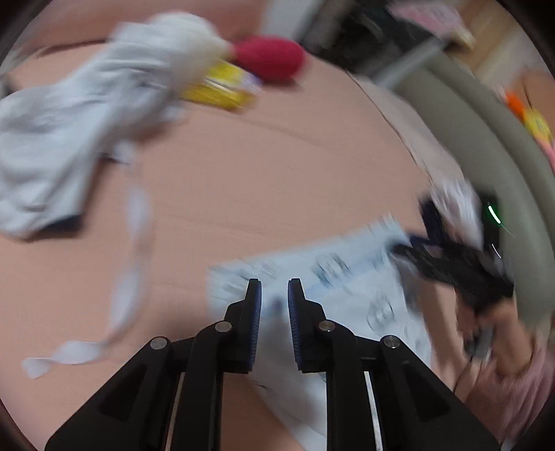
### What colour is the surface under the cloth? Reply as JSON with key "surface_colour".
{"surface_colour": "pink"}

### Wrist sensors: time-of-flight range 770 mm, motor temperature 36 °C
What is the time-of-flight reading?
770 mm

### How far into the scene is the white strap at (135, 243), counting from the camera (meters)? Just the number.
0.135

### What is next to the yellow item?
a dark pink-red object

### Compute the depth of the light blue printed garment at (347, 288) in camera coordinates. Give it in meters. Just the number.
0.185

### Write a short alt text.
Black gripper fingers reach over a pale printed cloth while a hand holds another black gripper at the right.

